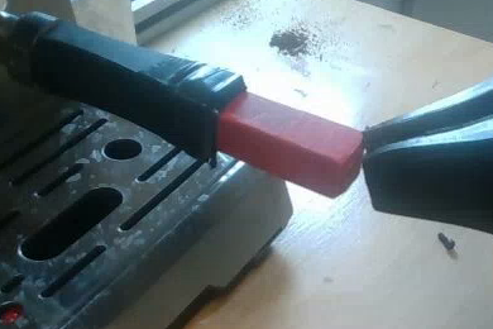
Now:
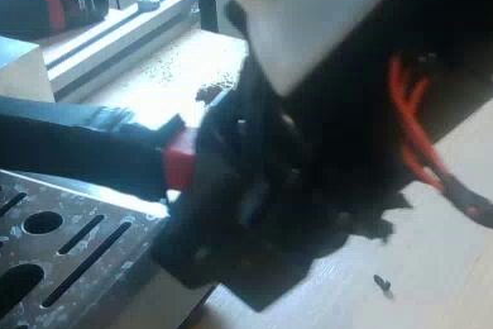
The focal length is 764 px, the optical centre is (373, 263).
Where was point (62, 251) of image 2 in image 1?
[141, 178]
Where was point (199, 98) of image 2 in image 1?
[273, 43]
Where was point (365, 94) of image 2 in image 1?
moved
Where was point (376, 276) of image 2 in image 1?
[440, 234]
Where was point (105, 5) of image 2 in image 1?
out of view
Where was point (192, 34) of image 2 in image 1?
out of view
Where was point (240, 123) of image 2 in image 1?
moved
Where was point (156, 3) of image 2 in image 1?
out of view
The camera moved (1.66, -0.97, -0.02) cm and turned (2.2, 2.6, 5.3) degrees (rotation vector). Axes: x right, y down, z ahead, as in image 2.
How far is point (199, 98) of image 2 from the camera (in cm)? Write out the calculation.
Same point in image 1: (273, 43)
Lens distortion: small
Corrected for the turn = (273, 43) rotated by (-2.2, -2.6, -5.3) degrees = (220, 85)
Shift in x = 220 - 199 = 21 px
Pixels from centre = 220 - 373 = -153 px
Depth = (focal length * move right - pixels from centre * move ahead) / shift = (764 * 1.66 - (-153) * (-0.02)) / 21 = (1268.24 - 3.06) / 21 = 1265.18 / 21 = 60.2 cm
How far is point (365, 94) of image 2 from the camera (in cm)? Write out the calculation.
Same point in image 1: it moved, so can't triangulate
Depth: about 23.1 cm
